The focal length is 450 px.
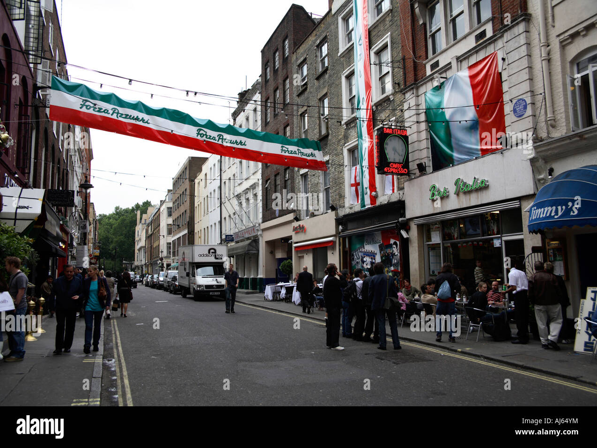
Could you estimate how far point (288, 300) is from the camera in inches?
916

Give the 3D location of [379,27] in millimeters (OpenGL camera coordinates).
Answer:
(3417, 8314, -18900)

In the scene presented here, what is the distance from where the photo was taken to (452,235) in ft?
48.4

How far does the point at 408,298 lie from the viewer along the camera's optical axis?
526 inches

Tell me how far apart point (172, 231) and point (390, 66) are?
6285 cm

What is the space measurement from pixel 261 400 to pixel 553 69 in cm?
1065

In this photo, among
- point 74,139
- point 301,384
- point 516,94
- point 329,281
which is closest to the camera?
point 301,384

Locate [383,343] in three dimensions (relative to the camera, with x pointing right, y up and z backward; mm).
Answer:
(1782, -2505, -9364)

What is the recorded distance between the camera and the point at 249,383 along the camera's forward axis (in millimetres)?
6490

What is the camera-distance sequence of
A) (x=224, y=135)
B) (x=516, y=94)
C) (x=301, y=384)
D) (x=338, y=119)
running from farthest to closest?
(x=338, y=119) → (x=224, y=135) → (x=516, y=94) → (x=301, y=384)

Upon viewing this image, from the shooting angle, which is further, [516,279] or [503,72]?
[503,72]

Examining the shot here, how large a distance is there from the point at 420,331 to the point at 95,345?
793 cm

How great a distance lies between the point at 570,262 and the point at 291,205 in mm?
18092

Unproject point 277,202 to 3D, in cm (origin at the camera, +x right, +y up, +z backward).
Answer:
(-140, 141, -2948)

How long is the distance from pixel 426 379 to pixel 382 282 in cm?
290

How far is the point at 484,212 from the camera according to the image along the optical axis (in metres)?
13.1

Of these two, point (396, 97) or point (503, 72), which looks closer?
point (503, 72)

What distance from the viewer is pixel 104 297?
9.10 m

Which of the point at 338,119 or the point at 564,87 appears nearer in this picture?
the point at 564,87

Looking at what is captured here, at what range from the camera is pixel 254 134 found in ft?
50.0

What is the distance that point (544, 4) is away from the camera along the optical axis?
11.4 metres

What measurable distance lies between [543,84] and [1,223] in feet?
42.7

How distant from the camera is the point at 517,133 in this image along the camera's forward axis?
11945 mm
